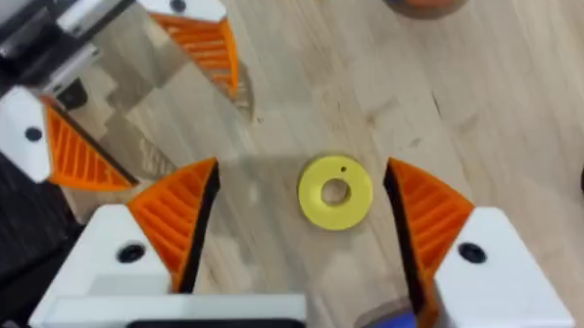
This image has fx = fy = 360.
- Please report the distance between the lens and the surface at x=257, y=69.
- Approximately 42.2 cm
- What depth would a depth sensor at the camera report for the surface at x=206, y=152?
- Approximately 42.2 cm
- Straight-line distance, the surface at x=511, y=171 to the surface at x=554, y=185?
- Approximately 6.3 cm
